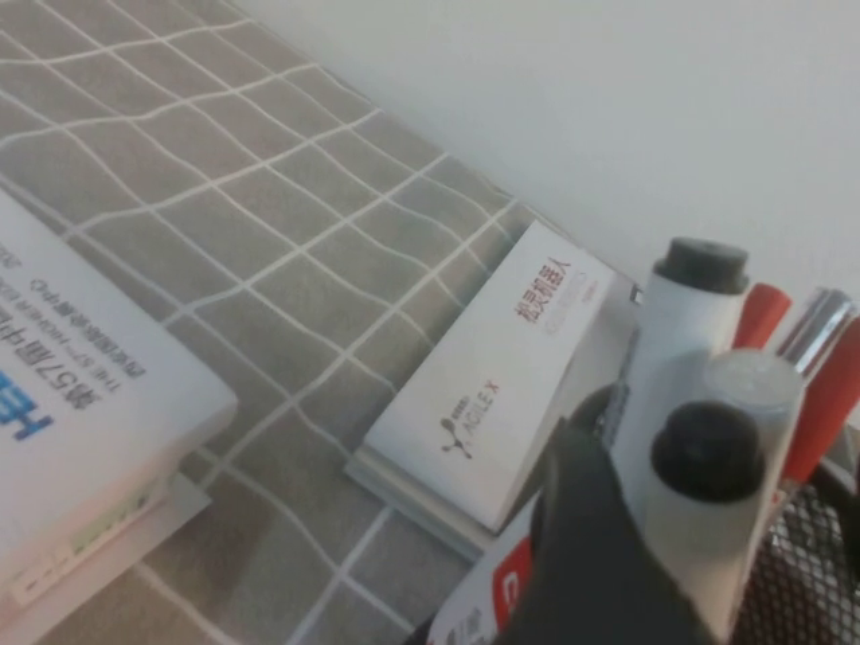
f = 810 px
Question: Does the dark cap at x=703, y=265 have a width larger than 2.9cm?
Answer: No.

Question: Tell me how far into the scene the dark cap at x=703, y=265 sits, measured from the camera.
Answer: 141mm.

